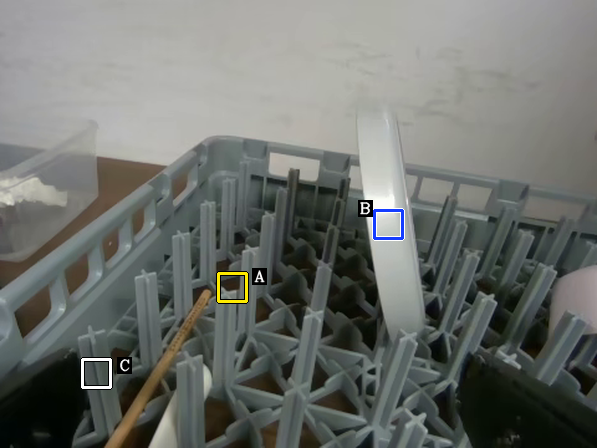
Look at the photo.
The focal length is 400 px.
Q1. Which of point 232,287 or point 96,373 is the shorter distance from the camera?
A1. point 96,373

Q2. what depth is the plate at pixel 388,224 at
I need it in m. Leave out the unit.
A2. 0.228

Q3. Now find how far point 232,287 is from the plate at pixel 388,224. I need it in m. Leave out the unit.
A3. 0.195

